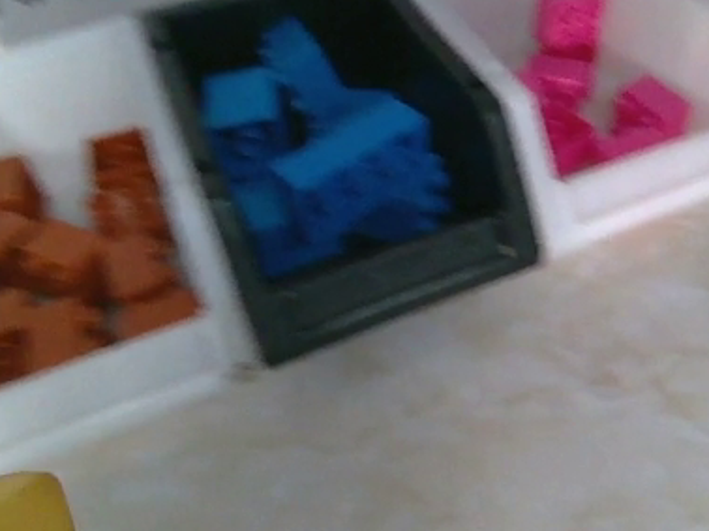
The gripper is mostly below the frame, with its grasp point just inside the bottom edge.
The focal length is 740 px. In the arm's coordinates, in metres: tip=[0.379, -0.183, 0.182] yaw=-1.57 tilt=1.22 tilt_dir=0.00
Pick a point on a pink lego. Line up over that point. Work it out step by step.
Pink lego: pixel (573, 6)
Where the gripper would land: below the picture
Offset right in the picture ≈ 0.071 m
Offset up in the picture ≈ 0.318 m
Picture right, in the arm's axes = (cos(yaw), sin(yaw)) = (cos(-1.57), sin(-1.57)) = (0.001, -1.000)
Picture up, in the arm's axes = (-sin(yaw), cos(yaw)) = (1.000, 0.001)
Move = offset right × picture right + offset up × picture up = 0.071 × (0.001, -1.000) + 0.318 × (1.000, 0.001) = (0.318, -0.071) m
Target = tip + move = (0.379, -0.183) + (0.318, -0.071) = (0.697, -0.254) m
Length of the move = √(0.318² + (-0.071)²) = 0.326 m
Lined up before the move (within 0.02 m)? 0.326 ≥ 0.02, so no
